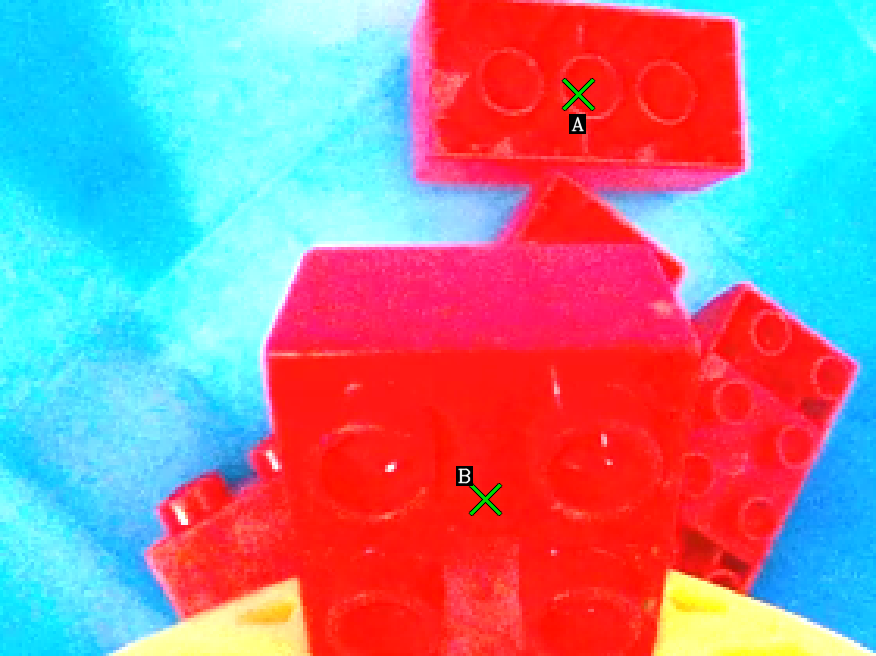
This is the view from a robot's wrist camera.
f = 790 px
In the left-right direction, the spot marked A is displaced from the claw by 2.1 cm to the right.
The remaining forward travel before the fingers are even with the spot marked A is 9.2 cm.
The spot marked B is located 3.8 cm from the end effector's fingertips.
